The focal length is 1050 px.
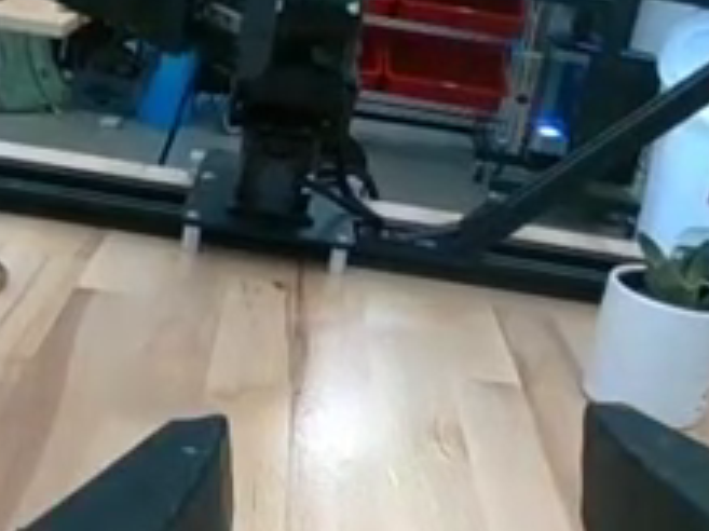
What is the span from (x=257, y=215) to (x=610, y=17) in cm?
406.0

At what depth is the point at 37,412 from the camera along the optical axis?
1.643 ft

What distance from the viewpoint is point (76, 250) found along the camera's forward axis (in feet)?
2.32

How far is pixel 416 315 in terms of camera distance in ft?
2.33

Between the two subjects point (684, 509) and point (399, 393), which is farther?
point (399, 393)

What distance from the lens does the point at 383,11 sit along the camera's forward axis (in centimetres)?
466.3

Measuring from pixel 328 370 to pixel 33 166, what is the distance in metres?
0.34

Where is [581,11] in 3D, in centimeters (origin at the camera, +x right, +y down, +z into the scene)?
(98.0, -110.5, 460.1)

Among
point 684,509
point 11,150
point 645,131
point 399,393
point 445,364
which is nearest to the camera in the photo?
point 684,509

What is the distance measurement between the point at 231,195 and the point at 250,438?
0.31m

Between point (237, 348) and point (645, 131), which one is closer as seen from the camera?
point (237, 348)

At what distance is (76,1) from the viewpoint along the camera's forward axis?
564mm

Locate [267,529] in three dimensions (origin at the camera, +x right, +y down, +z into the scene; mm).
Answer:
(-38, 113, 447)

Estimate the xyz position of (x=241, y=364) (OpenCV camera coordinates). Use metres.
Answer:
(-0.065, 0.056, 0.592)

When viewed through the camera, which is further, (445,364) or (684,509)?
(445,364)

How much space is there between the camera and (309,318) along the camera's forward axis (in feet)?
2.20

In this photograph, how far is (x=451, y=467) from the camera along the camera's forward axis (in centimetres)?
52.5

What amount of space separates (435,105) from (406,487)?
14.422ft

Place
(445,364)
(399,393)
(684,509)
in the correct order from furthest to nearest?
(445,364)
(399,393)
(684,509)

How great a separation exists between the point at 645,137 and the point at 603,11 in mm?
4019

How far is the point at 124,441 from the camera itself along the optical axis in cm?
49.0

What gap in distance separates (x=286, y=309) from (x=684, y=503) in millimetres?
598

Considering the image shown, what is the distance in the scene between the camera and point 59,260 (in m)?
0.68
